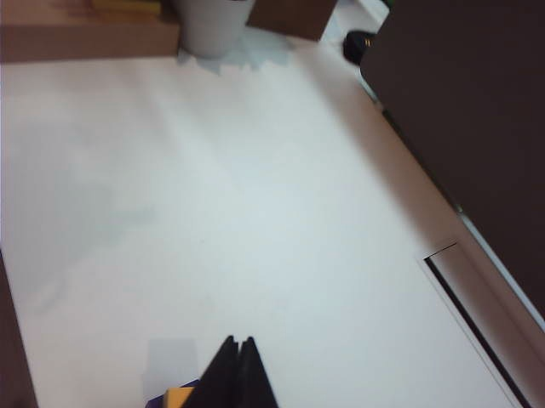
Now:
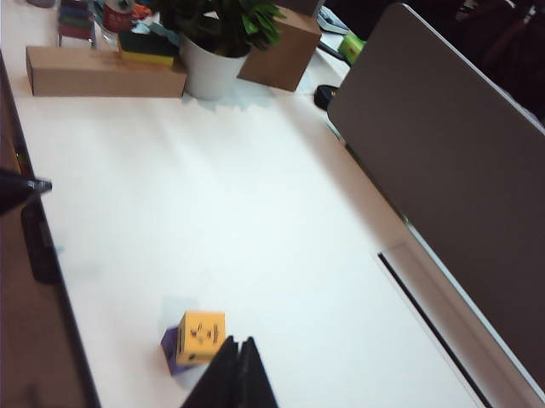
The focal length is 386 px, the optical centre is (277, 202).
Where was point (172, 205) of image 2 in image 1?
[162, 207]
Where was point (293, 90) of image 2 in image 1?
[317, 39]
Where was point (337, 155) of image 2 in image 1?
[372, 126]
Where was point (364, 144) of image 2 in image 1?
[407, 112]
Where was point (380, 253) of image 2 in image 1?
[426, 257]
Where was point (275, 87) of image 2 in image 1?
[294, 36]
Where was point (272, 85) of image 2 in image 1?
[291, 34]
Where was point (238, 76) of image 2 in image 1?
[247, 24]
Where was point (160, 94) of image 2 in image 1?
[148, 53]
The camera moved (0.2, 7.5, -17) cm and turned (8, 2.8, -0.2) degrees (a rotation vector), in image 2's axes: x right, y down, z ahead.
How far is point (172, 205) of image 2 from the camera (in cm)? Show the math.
Same point in image 1: (162, 207)
Lens distortion: small
With the camera's turn undone = (162, 207) rotated by (-8, -2.8, 0.2) degrees = (140, 261)
Shift in y = 261 − 205 = 56 px
Pixels from centre = 261 − 202 = 59 px
Depth = (focal length × move down − pixels from centre × move ahead) / shift = (386 × 7.5 − 59 × (-17)) / 56 = (2895 − (-1003)) / 56 = 3898 / 56 = 69.6 cm
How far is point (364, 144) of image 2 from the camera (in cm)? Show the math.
Same point in image 1: (407, 112)
Lens distortion: small
With the camera's turn undone = (407, 112) rotated by (-8, -2.8, 0.2) degrees = (384, 169)
Shift in y = 169 − 144 = 25 px
Pixels from centre = 169 − 202 = -33 px
Depth = (focal length × move down − pixels from centre × move ahead) / shift = (386 × 7.5 − (-33) × (-17)) / 25 = (2895 − 561) / 25 = 2334 / 25 = 93.4 cm
